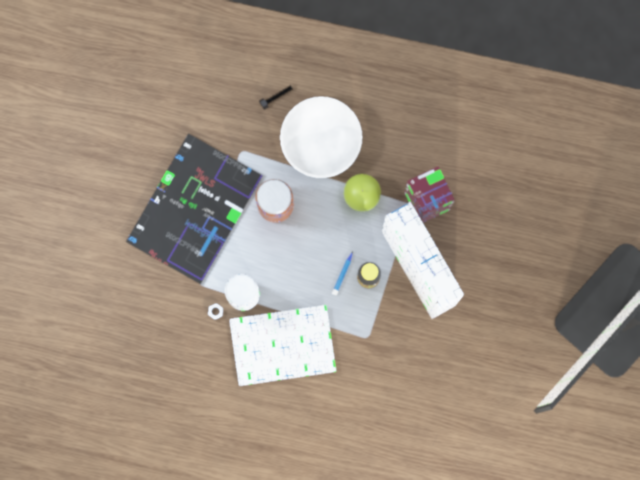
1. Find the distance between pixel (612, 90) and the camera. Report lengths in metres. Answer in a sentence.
Pixel (612, 90) lies at roughly 4.87 m from the camera.
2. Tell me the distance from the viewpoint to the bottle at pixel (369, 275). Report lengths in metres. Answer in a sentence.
The image puts the bottle at pixel (369, 275) at a depth of 4.70 m.
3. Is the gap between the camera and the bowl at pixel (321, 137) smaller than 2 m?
no
